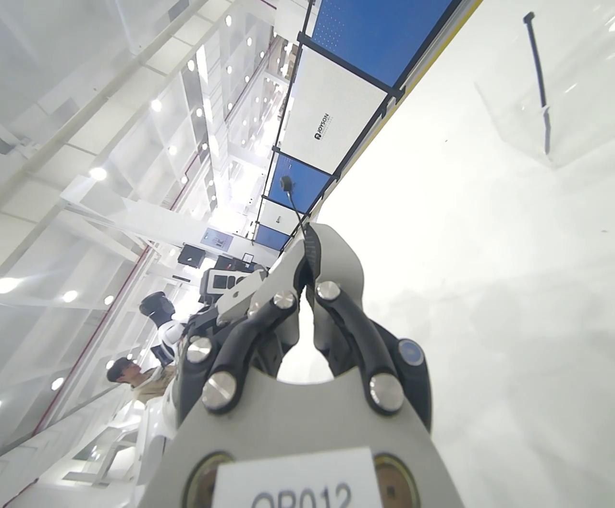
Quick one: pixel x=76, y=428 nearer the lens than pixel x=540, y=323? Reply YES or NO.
NO

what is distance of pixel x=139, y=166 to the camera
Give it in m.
3.90 metres

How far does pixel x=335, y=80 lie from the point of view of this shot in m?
1.73 metres

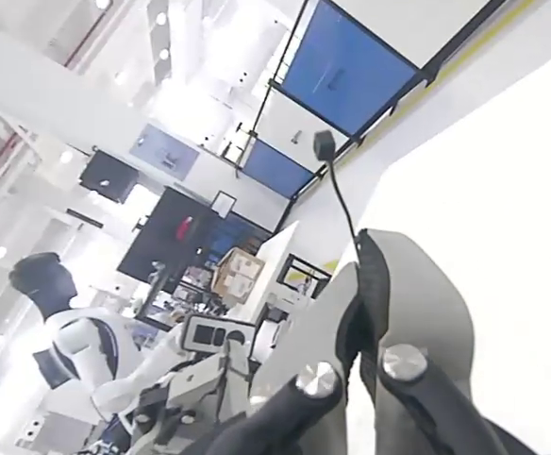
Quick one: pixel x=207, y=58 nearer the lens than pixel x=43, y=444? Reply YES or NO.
NO

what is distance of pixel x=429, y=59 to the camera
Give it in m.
2.35 metres

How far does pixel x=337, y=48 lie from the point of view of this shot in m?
2.71 metres

